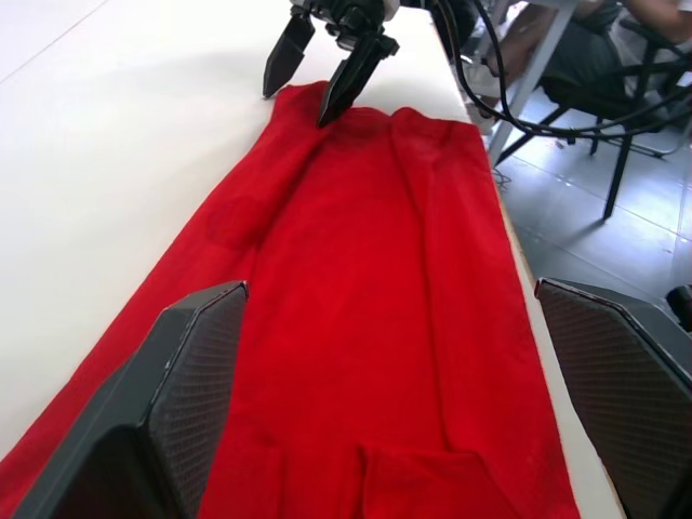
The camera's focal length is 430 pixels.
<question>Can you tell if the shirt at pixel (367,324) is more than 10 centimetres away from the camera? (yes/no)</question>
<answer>Yes</answer>
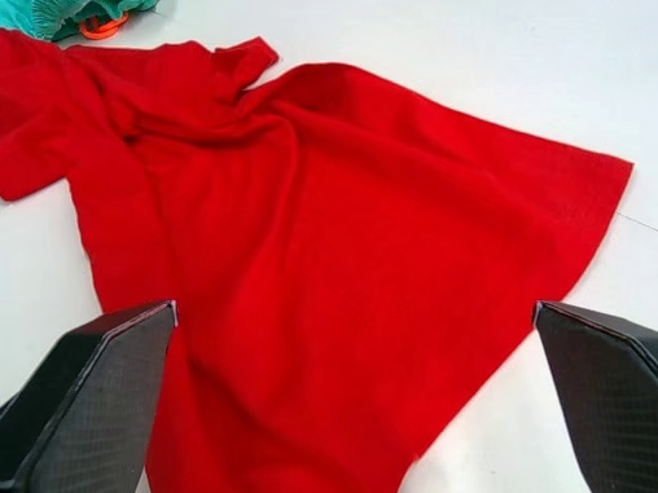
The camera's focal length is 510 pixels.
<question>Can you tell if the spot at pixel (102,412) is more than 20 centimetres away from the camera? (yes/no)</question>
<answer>No</answer>
